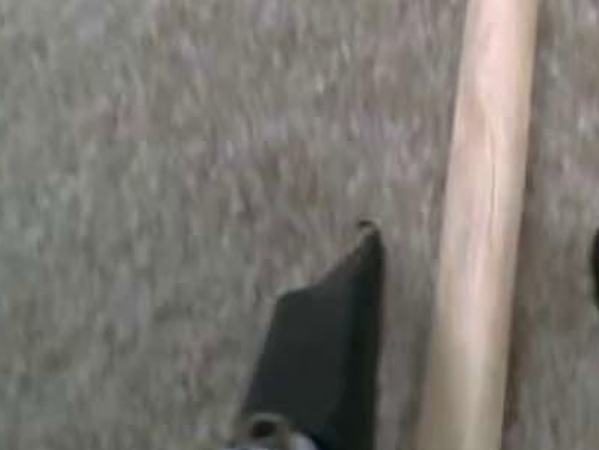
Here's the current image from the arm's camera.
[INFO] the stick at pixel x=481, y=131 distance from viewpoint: 13 cm
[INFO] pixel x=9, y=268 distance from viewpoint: 14 cm
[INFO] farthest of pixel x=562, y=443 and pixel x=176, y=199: pixel x=176, y=199
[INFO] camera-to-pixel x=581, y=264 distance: 13 cm
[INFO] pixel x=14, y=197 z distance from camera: 15 cm
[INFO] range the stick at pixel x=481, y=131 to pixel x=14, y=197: 9 cm
